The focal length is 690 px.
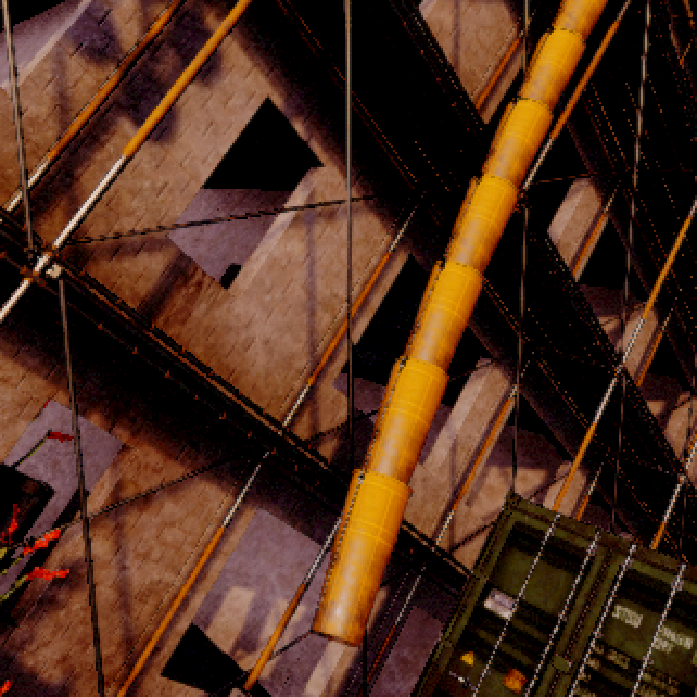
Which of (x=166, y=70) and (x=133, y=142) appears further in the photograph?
(x=166, y=70)

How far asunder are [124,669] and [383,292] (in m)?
5.55

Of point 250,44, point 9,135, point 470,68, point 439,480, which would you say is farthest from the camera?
point 439,480

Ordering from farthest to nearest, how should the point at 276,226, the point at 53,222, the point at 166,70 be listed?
the point at 276,226 → the point at 166,70 → the point at 53,222

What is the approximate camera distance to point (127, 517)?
7476mm

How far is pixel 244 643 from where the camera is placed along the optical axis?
1692cm

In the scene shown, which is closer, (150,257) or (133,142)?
(133,142)

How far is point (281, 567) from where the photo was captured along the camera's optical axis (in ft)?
57.5

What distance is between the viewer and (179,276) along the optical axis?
24.1ft

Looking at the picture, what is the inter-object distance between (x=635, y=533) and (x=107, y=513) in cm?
1367

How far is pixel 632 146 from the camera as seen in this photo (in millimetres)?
12361

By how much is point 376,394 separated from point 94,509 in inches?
479

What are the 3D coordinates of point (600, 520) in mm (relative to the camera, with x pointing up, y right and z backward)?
(-4264, 6302, -17997)

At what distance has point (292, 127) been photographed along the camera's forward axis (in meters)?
8.00

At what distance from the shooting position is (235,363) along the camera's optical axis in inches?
318

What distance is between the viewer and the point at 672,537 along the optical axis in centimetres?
1766

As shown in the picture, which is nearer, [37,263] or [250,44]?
[37,263]

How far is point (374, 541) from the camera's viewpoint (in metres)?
5.12

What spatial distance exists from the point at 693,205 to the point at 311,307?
285 inches

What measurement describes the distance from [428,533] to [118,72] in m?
8.20

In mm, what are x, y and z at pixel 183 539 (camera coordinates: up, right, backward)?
(-2178, -1914, -8038)

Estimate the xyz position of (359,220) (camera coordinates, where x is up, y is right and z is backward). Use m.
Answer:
(1.69, 0.13, -8.99)

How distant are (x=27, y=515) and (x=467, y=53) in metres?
8.26
